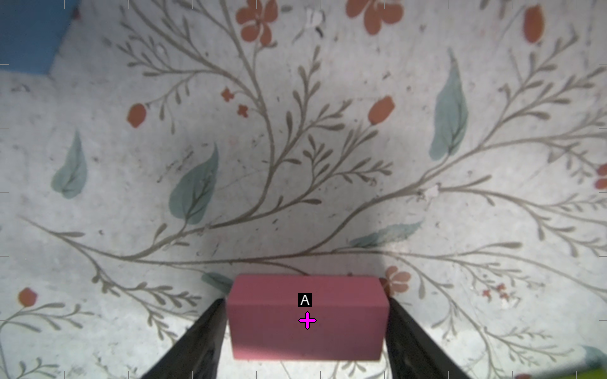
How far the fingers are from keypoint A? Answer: I'd put it at 0.5 in.
